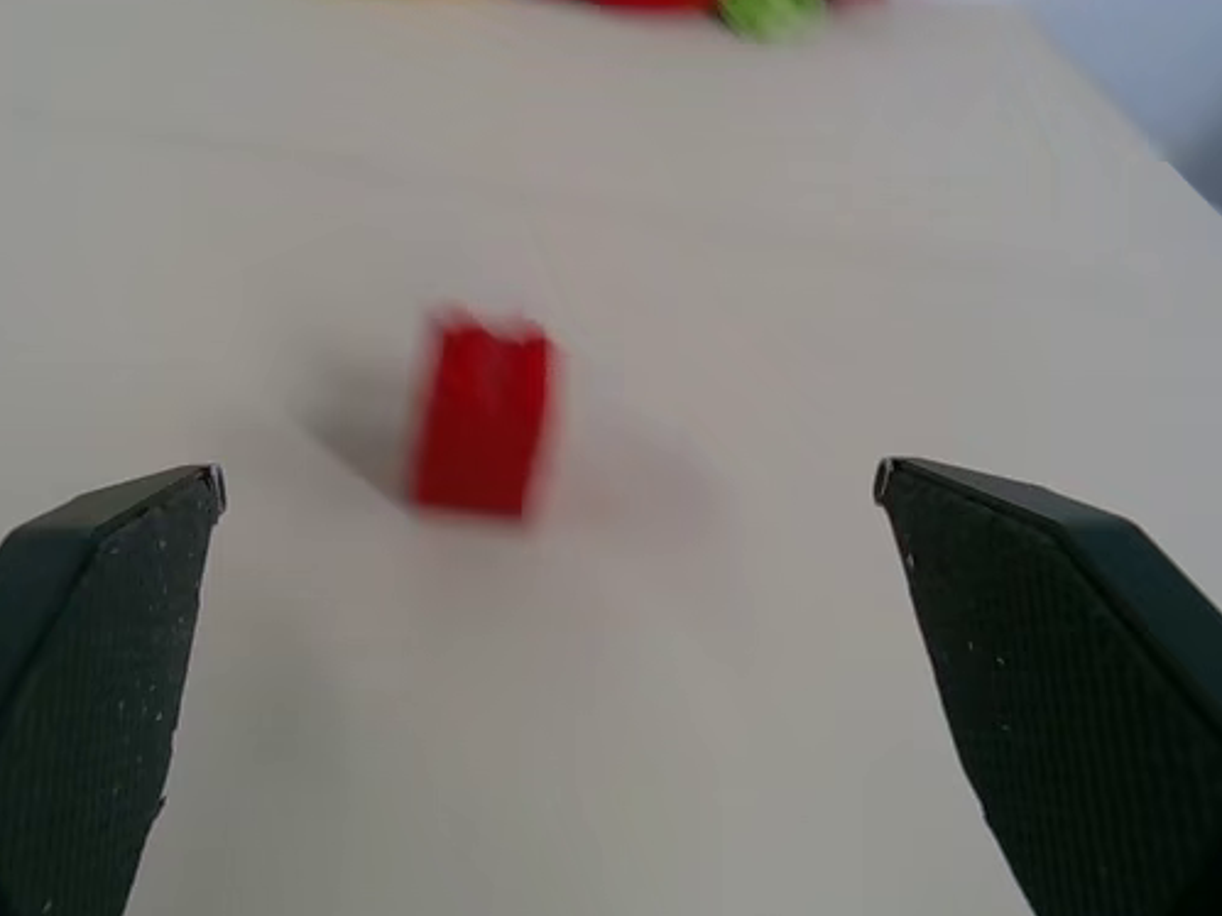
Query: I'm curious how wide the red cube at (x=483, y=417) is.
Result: Looks like 3 centimeters.
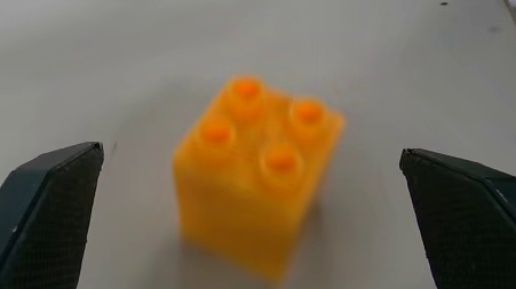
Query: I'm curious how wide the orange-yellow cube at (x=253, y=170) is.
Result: Looks like 4 centimeters.
